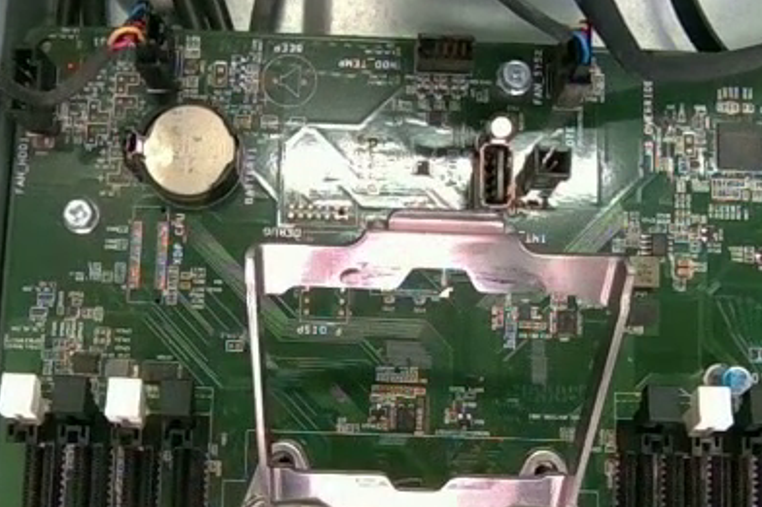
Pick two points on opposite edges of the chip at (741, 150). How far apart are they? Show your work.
True size ≈ 1.1 cm
Edge pixels: (741, 123), (741, 171)
Size in the image = 171 - 123 = 48 px
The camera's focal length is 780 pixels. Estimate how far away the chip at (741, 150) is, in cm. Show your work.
Distance = focal length * true size / size in the image = 780 * 1.1 / 48 = 17.9 cm
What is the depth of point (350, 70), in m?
0.173
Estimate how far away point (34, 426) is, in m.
0.152
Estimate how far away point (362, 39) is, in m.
0.174
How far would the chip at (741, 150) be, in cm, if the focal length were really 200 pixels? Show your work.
Distance = focal length * true size / size in the image = 200 * 1.1 / 48 = 4.6 cm
